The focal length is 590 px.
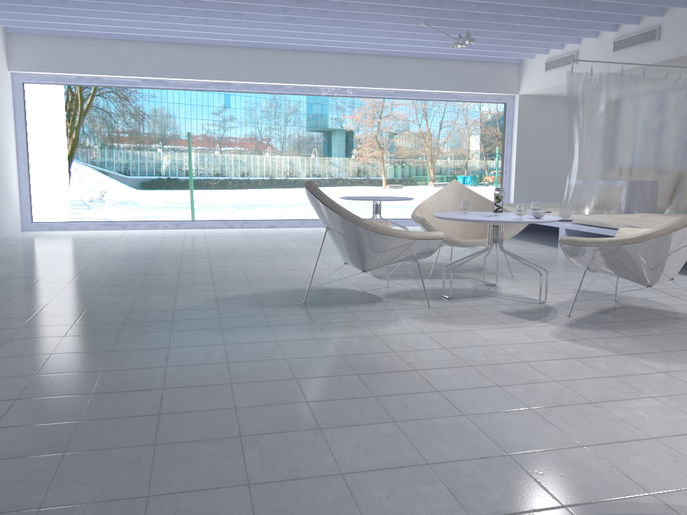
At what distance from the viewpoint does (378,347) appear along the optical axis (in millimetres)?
2776

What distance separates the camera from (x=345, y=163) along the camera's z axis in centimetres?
1033

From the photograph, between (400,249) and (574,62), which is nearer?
(400,249)

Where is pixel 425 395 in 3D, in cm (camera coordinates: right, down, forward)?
(30, 51, 219)

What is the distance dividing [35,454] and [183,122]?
8.53m

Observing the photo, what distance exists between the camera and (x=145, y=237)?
7.25 m

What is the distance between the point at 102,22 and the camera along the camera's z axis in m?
6.86

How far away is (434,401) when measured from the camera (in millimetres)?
2131

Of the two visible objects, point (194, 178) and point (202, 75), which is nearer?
point (202, 75)

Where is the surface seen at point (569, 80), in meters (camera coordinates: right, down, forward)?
(2.33, -1.82, 6.13)

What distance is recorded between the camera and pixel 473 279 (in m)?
4.59

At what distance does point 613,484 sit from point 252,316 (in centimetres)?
217

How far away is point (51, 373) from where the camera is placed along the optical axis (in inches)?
93.6

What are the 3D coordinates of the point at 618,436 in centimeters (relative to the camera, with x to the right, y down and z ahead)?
(86, 56, 186)

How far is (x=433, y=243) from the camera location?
349cm

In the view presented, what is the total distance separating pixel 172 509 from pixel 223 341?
1440mm

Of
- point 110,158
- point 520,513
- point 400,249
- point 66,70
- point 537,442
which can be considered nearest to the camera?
point 520,513

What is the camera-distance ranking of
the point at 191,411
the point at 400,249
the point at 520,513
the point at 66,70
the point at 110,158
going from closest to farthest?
the point at 520,513, the point at 191,411, the point at 400,249, the point at 66,70, the point at 110,158

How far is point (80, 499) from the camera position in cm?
148

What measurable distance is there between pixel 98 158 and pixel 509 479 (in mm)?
9145

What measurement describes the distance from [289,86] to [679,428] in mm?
7273

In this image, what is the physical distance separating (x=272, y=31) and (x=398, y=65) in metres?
2.03

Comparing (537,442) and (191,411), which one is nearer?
(537,442)
